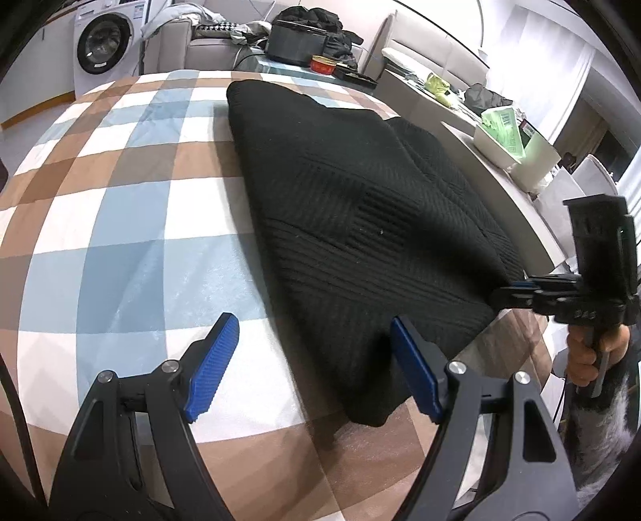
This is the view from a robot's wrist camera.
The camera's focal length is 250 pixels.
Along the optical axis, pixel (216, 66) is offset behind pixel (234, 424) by 118.4 centimetres.
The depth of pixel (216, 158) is 21.9 centimetres.
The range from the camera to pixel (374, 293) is 14.0 centimetres.
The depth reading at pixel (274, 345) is 13.7 centimetres.
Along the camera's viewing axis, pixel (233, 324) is 11.5 centimetres out.
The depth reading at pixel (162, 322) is 12.0 centimetres.
